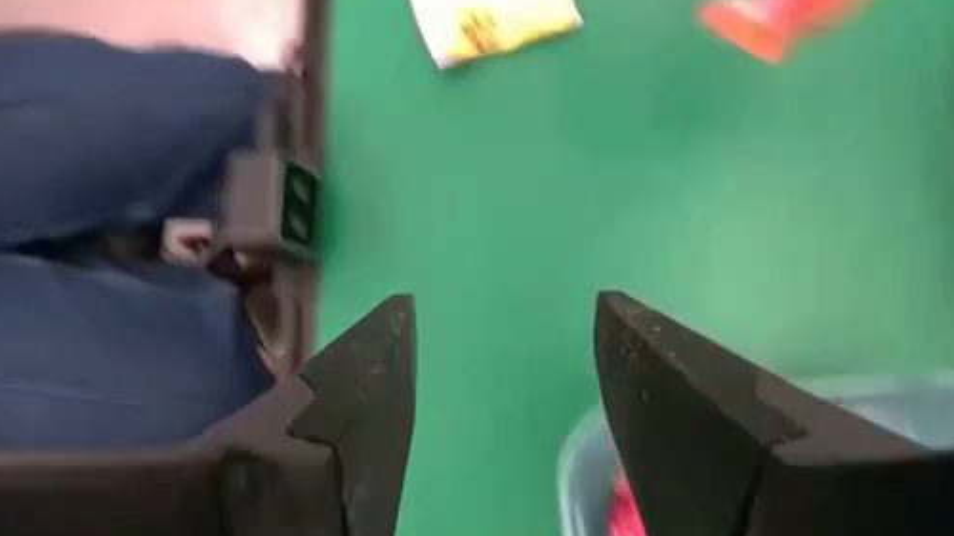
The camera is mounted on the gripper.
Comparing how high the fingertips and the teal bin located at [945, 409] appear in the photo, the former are higher.
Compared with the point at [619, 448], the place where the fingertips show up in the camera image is higher.
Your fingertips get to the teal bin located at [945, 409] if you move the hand 0.166 meters to the right, 0.081 meters down and 0.085 meters forward.
